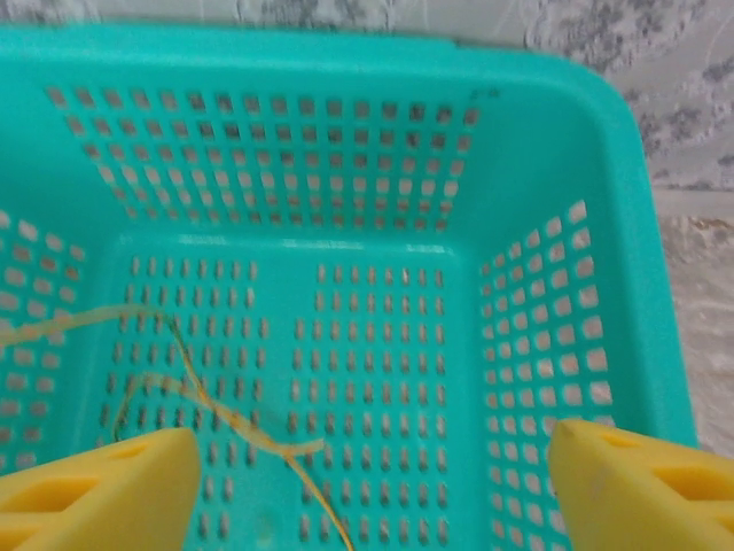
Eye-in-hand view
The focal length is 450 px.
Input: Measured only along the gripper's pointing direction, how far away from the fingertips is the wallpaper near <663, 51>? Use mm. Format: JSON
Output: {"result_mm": 136}
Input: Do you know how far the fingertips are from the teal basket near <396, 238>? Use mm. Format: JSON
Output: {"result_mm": 155}
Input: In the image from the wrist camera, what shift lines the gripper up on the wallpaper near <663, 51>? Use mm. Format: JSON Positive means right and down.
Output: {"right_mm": 121, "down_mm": -78}
